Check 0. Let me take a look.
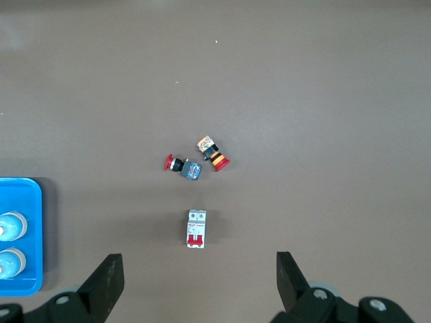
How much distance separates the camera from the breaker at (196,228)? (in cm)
About 54cm
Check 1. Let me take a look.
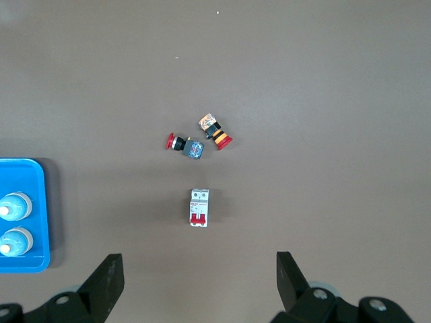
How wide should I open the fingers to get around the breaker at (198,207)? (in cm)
About 4cm
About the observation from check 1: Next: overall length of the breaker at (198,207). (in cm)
About 8cm
